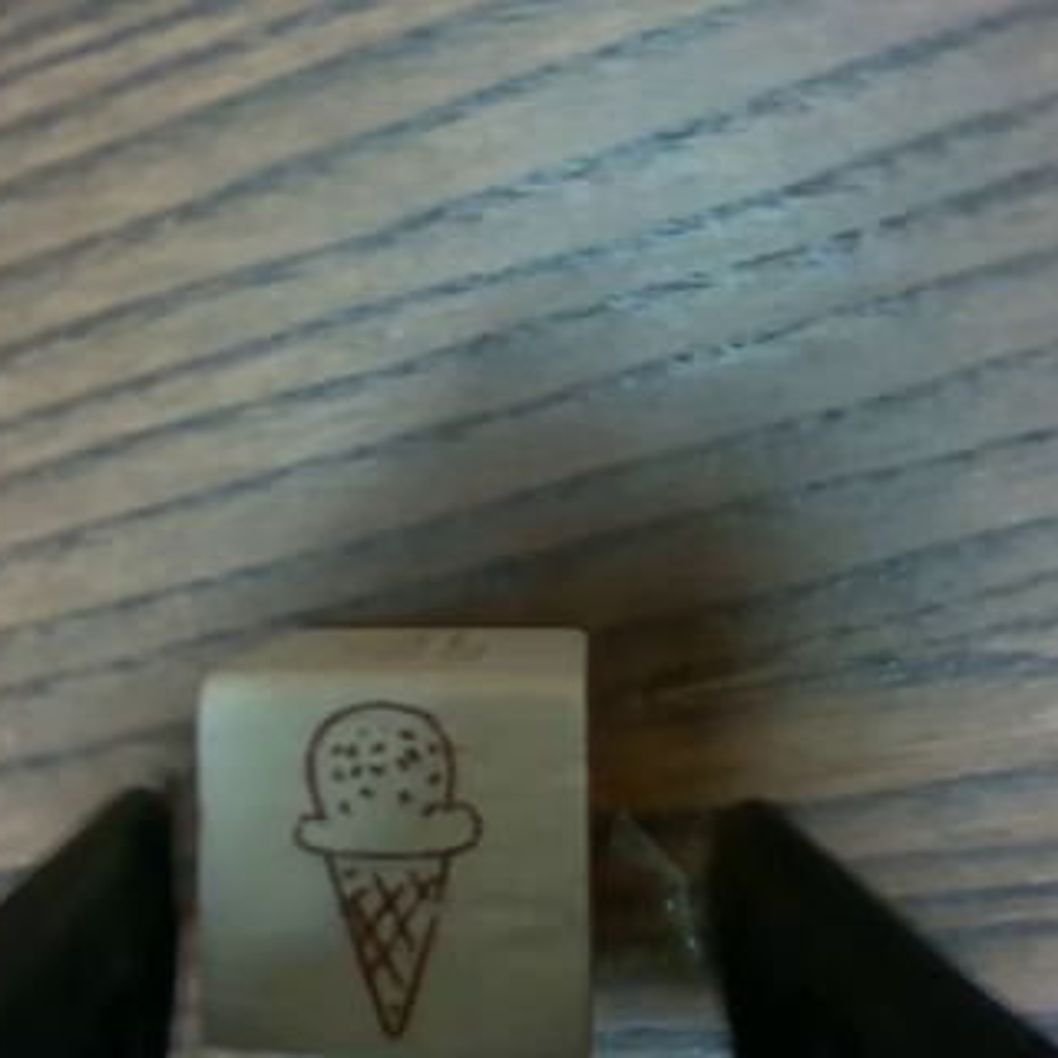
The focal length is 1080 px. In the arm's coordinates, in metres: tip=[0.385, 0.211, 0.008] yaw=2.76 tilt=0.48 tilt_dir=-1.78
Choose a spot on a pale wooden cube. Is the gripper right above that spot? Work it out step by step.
Pale wooden cube: pixel (391, 738)
Where the gripper would land: (470, 852)
Offset right in the image ≈ -0.004 m
Offset up in the image ≈ 0.013 m
Image right, in the arm's axes = (cos(yaw), sin(yaw)) = (cos(2.76), sin(2.76)) = (-0.928, 0.372)
Image up, in the arm's axes = (-sin(yaw), cos(yaw)) = (-0.372, -0.928)
Move = offset right · image right + offset up · image up = -0.004 · (-0.928, 0.372) + 0.013 · (-0.372, -0.928) = (-0.001, -0.014) m
New position = tip + move = (0.385, 0.211) + (-0.001, -0.014) = (0.384, 0.197) m
Length of the move = √((-0.001)² + (-0.014)²) = 0.014 m
Lined up (within 0.02 m)? 0.014 < 0.02, so yes
